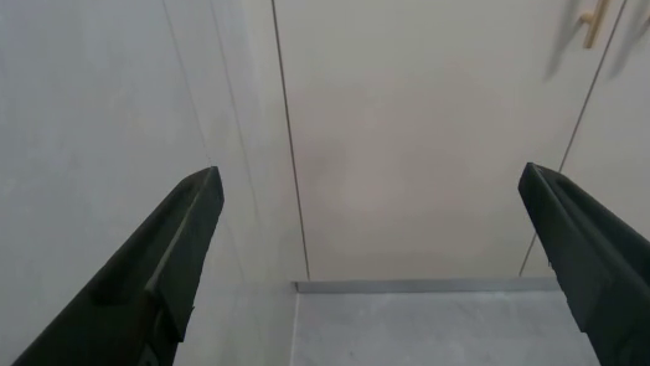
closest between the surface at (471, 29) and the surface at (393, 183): The surface at (471, 29)
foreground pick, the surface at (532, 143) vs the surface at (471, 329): The surface at (532, 143)
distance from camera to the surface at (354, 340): 30.1 inches
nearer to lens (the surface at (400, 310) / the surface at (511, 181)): The surface at (511, 181)
